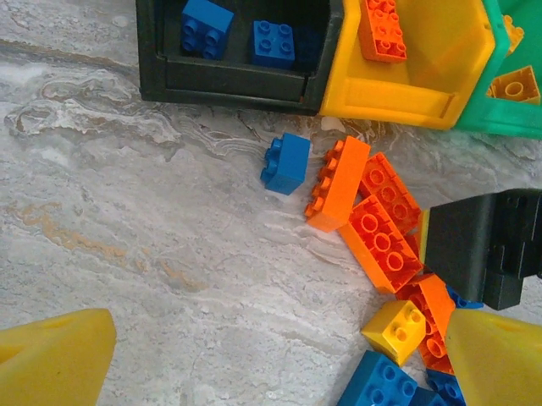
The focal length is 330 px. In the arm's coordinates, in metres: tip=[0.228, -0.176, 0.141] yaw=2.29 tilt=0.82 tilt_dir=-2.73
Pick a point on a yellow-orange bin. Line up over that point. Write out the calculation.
Yellow-orange bin: pixel (398, 97)
Going straight down, the gripper lands at: (217, 321)
Gap right in the image ~ 0.118 m
Gap up in the image ~ 0.158 m
Image right, in the arm's axes = (cos(yaw), sin(yaw)) = (cos(2.29), sin(2.29)) = (-0.659, 0.752)
Image up, in the arm's axes = (-sin(yaw), cos(yaw)) = (-0.752, -0.659)
Move = gap right * image right + gap up * image up = 0.118 * (-0.659, 0.752) + 0.158 * (-0.752, -0.659) = (-0.197, -0.015) m
Target = tip + move = (0.228, -0.176) + (-0.197, -0.015) = (0.031, -0.191) m
Distance to move = sqrt((-0.197)**2 + (-0.015)**2) = 0.198 m
Lined up already (within 0.02 m)? 0.198 >= 0.02, so no
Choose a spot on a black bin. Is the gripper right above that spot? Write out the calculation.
Black bin: pixel (229, 85)
Going straight down, the gripper lands at: (217, 321)
Gap right in the image ~ -0.007 m (measured in the arm's xy plane; from this camera angle, the point appears right of the landing spot)
Gap up in the image ~ 0.146 m
Image right, in the arm's axes = (cos(yaw), sin(yaw)) = (cos(2.29), sin(2.29)) = (-0.659, 0.752)
Image up, in the arm's axes = (-sin(yaw), cos(yaw)) = (-0.752, -0.659)
Move = gap right * image right + gap up * image up = -0.007 * (-0.659, 0.752) + 0.146 * (-0.752, -0.659) = (-0.105, -0.101) m
Target = tip + move = (0.228, -0.176) + (-0.105, -0.101) = (0.123, -0.277) m
Distance to move = sqrt((-0.105)**2 + (-0.101)**2) = 0.146 m
Lined up (within 0.02 m)? 0.146 >= 0.02, so no
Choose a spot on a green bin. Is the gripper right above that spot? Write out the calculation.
Green bin: pixel (500, 127)
Going straight down, the gripper lands at: (217, 321)
Gap right in the image ~ 0.226 m
Gap up in the image ~ 0.156 m
Image right, in the arm's axes = (cos(yaw), sin(yaw)) = (cos(2.29), sin(2.29)) = (-0.659, 0.752)
Image up, in the arm's axes = (-sin(yaw), cos(yaw)) = (-0.752, -0.659)
Move = gap right * image right + gap up * image up = 0.226 * (-0.659, 0.752) + 0.156 * (-0.752, -0.659) = (-0.266, 0.067) m
Target = tip + move = (0.228, -0.176) + (-0.266, 0.067) = (-0.038, -0.109) m
Distance to move = sqrt((-0.266)**2 + 0.067**2) = 0.274 m
Lined up (within 0.02 m)? 0.274 >= 0.02, so no
